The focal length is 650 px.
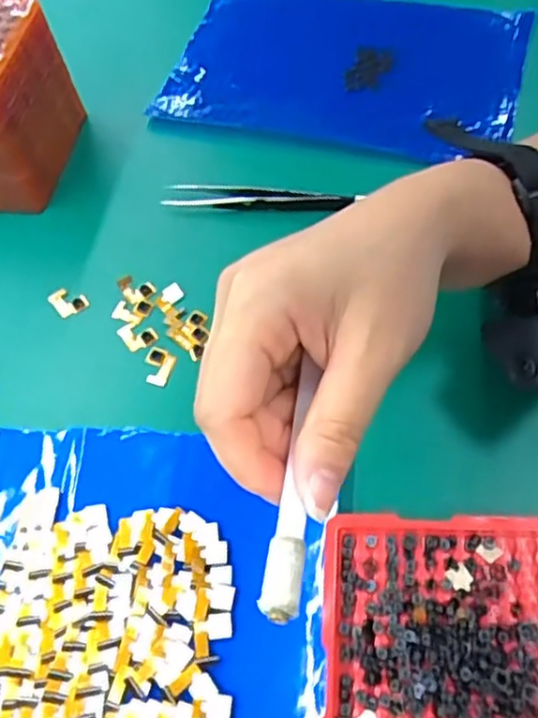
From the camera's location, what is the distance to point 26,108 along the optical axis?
13.86 inches

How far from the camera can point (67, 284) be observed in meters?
0.353

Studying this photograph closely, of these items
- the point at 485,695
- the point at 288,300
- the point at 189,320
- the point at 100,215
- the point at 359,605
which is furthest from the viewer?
the point at 100,215

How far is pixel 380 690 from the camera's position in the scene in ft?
0.808

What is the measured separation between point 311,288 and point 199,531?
0.133m

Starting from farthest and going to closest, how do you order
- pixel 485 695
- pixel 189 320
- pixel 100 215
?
pixel 100 215, pixel 189 320, pixel 485 695

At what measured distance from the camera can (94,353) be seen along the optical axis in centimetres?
33.2

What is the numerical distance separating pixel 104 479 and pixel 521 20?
0.380 meters

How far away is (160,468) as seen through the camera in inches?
11.77

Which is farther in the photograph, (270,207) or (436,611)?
(270,207)

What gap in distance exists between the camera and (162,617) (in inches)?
10.59

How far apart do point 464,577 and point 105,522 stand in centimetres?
15.1

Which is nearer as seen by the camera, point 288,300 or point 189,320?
point 288,300

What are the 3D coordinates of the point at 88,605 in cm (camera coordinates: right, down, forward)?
(-7.1, 9.7, 27.5)

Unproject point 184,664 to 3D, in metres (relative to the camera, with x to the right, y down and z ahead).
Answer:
(-0.031, 0.115, 0.261)

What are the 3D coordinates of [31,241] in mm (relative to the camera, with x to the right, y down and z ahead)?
(-132, -67, 373)

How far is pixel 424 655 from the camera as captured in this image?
0.809 feet

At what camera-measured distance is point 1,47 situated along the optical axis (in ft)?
1.097

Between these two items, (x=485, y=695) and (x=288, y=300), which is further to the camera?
(x=485, y=695)

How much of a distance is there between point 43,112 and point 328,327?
25.7 centimetres

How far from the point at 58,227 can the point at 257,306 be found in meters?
0.223

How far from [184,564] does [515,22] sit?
0.387 metres

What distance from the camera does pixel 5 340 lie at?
0.342 metres
